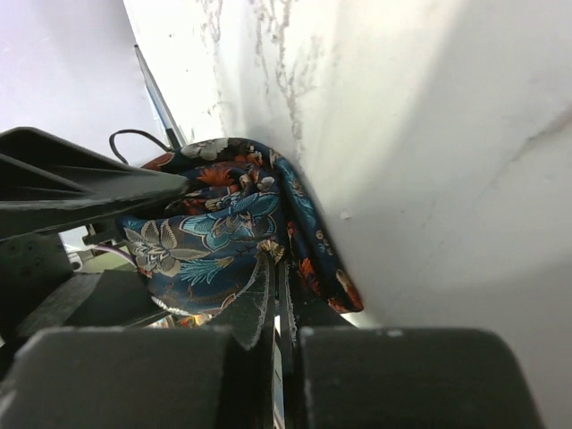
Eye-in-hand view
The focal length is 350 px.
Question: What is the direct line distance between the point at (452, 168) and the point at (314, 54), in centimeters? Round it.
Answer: About 5 cm.

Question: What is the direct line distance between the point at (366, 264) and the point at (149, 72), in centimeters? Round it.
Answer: About 55 cm.

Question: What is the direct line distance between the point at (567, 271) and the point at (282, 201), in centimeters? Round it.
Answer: About 10 cm.

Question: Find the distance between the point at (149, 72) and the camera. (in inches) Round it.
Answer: About 21 in.

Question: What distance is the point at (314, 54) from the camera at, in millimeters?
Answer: About 89 mm.

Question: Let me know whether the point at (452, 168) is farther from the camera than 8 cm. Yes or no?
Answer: No.

